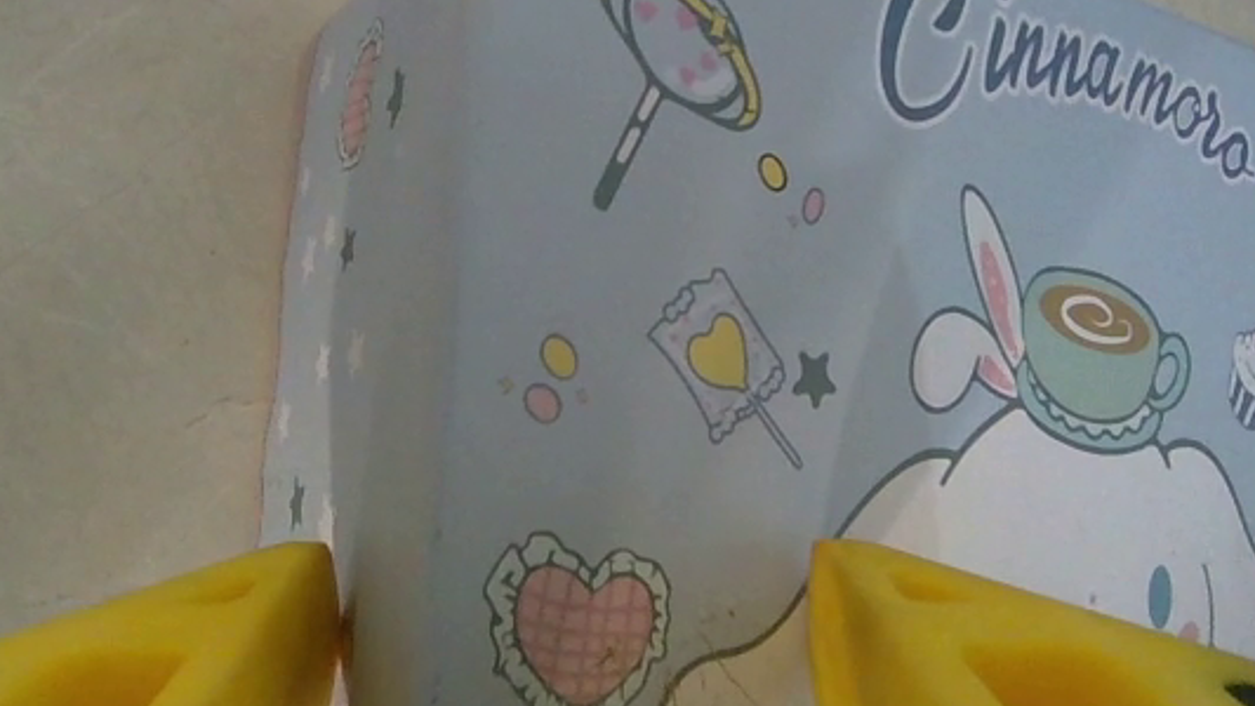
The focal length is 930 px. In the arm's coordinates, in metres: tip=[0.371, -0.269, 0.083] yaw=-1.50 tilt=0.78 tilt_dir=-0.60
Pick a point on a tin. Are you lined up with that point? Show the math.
Tin: pixel (764, 269)
Going straight down, the gripper lands at: (569, 594)
Gap right in the picture ≈ 0.013 m
Gap up in the picture ≈ 0.032 m
Picture right, in the arm's axes = (cos(yaw), sin(yaw)) = (cos(-1.50), sin(-1.50)) = (0.071, -0.997)
Picture up, in the arm's axes = (-sin(yaw), cos(yaw)) = (0.997, 0.071)
Move = gap right × picture right + gap up × picture up = 0.013 × (0.071, -0.997) + 0.032 × (0.997, 0.071) = (0.033, -0.011) m
Target = tip + move = (0.371, -0.269) + (0.033, -0.011) = (0.404, -0.280) m
Distance to move = √(0.033² + (-0.011)²) = 0.035 m
Lined up (within 0.02 m)? 0.035 ≥ 0.02, so no
